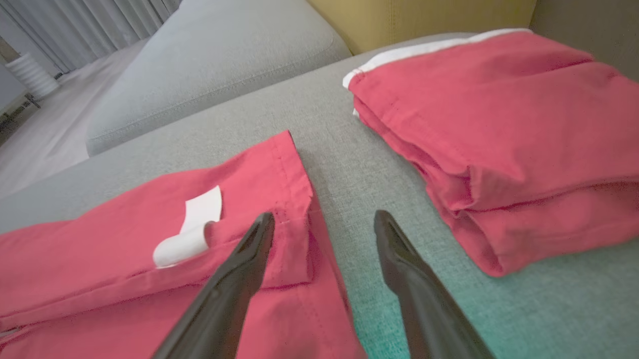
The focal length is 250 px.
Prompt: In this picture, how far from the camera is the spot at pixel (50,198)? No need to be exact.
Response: About 24 cm.

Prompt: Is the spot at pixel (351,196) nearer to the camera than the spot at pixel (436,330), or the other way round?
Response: The spot at pixel (436,330) is closer.

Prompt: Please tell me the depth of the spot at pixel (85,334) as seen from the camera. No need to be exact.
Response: I'd say 13 cm.

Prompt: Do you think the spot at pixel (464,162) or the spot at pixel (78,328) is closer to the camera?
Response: The spot at pixel (464,162) is closer to the camera.

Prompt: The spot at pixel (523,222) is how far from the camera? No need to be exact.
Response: I'd say 10 cm.

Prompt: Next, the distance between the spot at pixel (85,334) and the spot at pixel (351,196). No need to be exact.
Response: Straight line: 17 cm.

